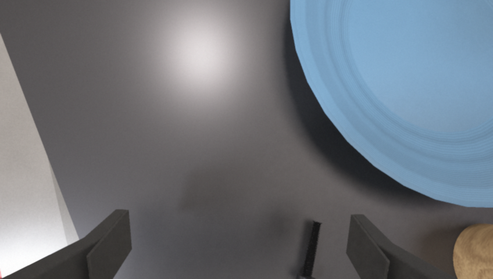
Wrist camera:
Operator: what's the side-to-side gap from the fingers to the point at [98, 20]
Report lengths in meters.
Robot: left by 0.088
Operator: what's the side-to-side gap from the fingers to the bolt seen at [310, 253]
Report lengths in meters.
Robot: right by 0.040
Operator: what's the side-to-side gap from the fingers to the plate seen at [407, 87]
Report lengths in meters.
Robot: right by 0.116
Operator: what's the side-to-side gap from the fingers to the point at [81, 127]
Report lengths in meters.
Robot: left by 0.091
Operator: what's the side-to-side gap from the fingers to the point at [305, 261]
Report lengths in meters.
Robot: right by 0.037
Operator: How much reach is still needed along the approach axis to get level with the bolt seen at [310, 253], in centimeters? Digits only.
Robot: 2.7
